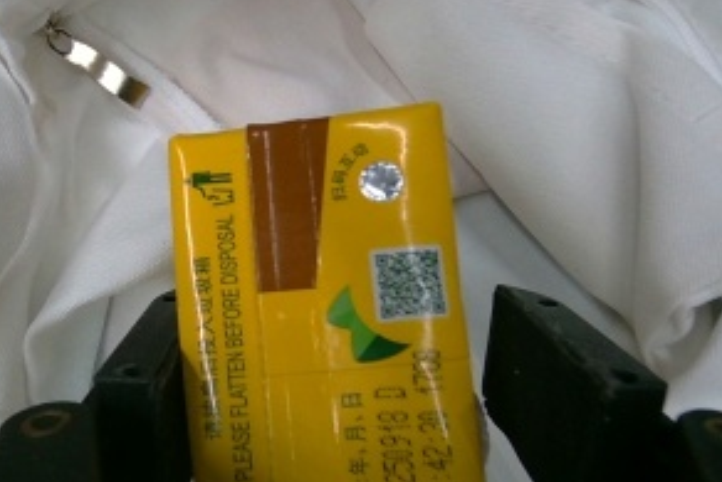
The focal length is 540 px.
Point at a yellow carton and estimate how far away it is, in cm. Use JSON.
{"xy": [337, 446], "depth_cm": 7.1}
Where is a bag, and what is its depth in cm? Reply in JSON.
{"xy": [629, 95], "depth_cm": 15.2}
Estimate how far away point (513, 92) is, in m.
0.161
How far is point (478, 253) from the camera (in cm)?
18.8
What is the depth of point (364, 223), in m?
0.074
